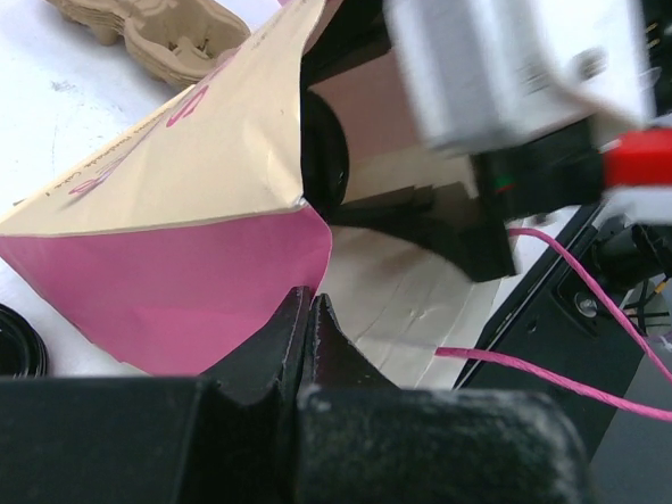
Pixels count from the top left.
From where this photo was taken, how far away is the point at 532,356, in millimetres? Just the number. 459
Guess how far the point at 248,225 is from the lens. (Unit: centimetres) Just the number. 13.8
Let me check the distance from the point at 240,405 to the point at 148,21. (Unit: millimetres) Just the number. 465
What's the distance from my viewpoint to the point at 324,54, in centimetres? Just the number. 20.0
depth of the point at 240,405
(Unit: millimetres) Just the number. 41
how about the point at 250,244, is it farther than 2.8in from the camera Yep
